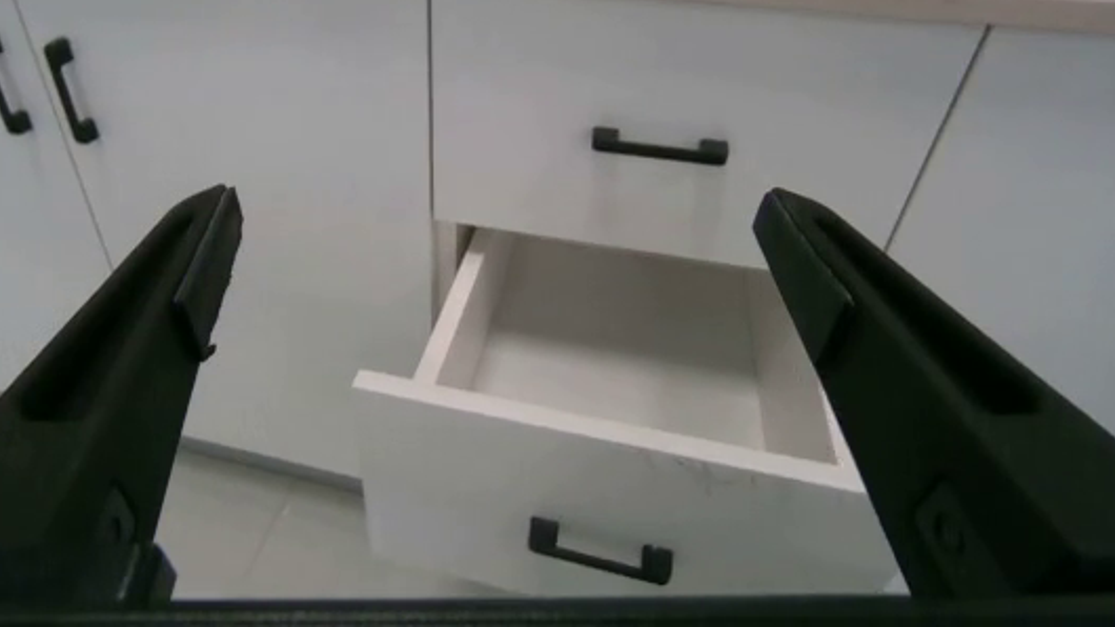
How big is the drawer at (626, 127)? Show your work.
True span ~ 36.9 cm
Endpoints: (434, 111), (927, 152)
Span in the image = sqrt((927 - 434)**2 + (152 - 111)**2) = 495 px
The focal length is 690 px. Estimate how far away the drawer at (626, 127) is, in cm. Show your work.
Distance = focal length * true span / span in the image = 690 * 36.9 / 495 = 51.4 cm
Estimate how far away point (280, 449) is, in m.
0.90
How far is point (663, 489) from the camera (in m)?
0.45
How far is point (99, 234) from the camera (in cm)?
75.6
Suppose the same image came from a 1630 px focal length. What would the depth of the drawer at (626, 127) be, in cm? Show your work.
Distance = focal length * true span / span in the image = 1630 * 36.9 / 495 = 121.5 cm
